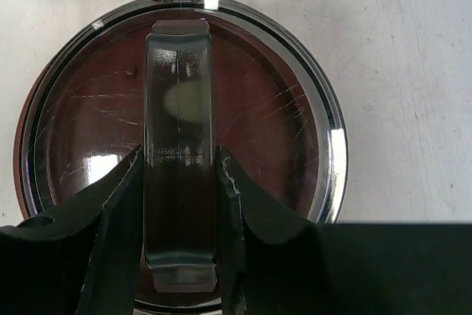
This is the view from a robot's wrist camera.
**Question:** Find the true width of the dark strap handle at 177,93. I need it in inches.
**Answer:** about 0.9 in

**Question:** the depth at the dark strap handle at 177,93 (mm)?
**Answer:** about 127 mm

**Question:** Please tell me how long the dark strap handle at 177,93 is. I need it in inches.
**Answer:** about 4.0 in

